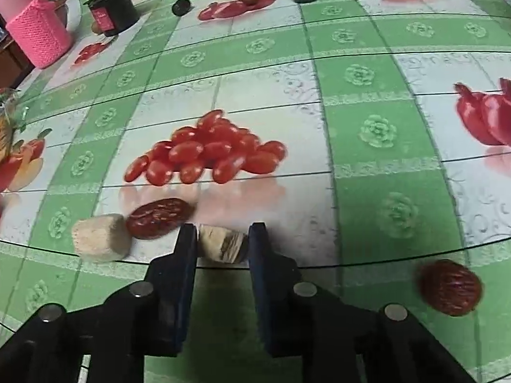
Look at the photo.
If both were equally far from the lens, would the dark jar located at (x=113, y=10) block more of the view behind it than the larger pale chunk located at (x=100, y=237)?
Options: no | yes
yes
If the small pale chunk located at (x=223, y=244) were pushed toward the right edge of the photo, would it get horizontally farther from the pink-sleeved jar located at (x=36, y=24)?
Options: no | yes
yes
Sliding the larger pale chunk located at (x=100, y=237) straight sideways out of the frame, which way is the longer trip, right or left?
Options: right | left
right
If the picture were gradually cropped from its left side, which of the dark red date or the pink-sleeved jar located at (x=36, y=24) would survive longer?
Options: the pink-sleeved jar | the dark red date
the dark red date
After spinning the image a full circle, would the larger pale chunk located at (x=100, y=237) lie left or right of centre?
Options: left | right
left
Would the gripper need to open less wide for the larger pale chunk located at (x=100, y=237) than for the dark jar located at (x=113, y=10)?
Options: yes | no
yes
